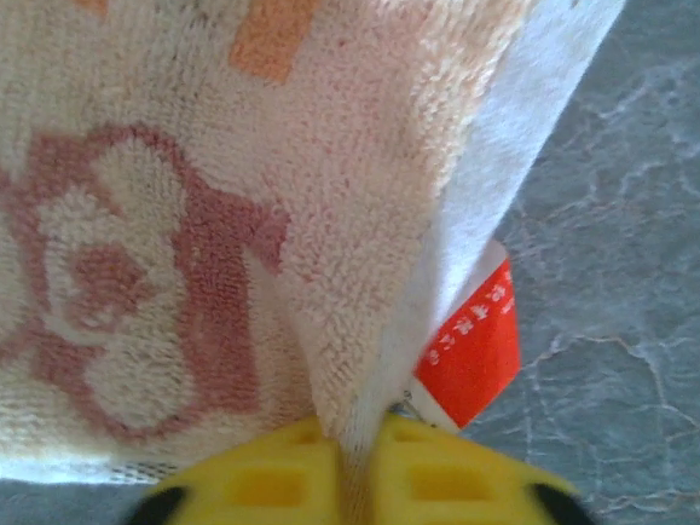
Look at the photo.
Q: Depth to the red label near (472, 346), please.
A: I'd say 8.7 centimetres.
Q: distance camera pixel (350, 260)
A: About 8.3 centimetres from the camera.
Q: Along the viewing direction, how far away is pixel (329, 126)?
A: That's 8.1 centimetres.
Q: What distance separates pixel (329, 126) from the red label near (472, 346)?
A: It comes to 4.7 centimetres.
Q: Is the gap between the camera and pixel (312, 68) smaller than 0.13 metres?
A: yes
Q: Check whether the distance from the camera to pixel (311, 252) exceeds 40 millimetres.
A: yes
